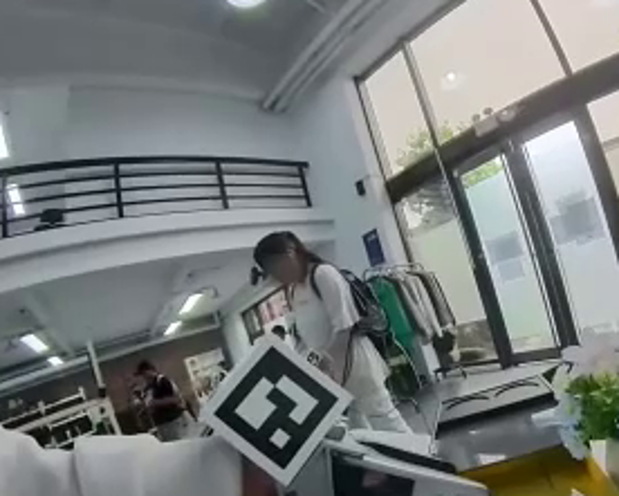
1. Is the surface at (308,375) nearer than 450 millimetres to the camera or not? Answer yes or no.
Yes.
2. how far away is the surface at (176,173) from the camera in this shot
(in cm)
458.8 centimetres.
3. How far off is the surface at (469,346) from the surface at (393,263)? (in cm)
139.6 centimetres.
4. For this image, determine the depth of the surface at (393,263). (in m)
4.152 metres.
